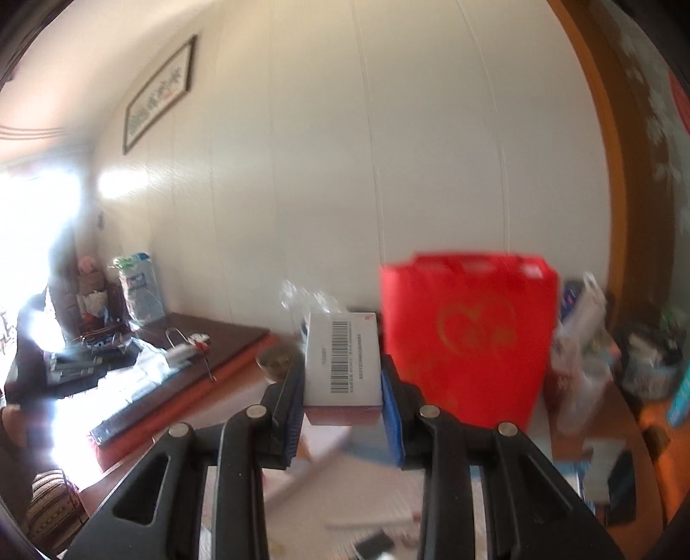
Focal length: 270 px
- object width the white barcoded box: 3.1 centimeters
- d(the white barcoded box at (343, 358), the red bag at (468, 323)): 27.5 centimeters
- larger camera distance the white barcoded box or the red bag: the red bag
